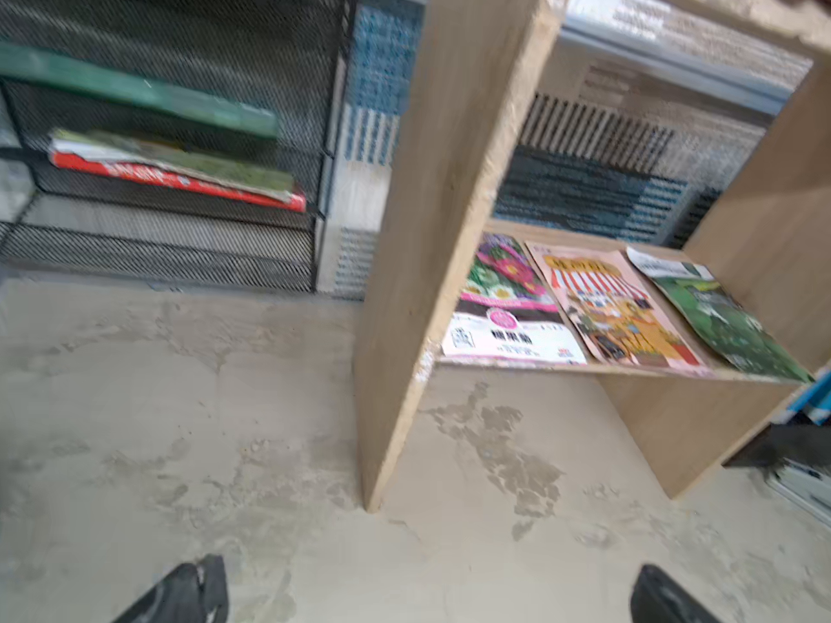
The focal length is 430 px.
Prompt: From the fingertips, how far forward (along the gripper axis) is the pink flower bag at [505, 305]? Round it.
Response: 25cm

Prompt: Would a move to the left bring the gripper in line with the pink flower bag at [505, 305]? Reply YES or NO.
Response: NO

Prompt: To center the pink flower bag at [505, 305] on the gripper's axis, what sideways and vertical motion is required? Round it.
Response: 7cm to the right, 4cm down

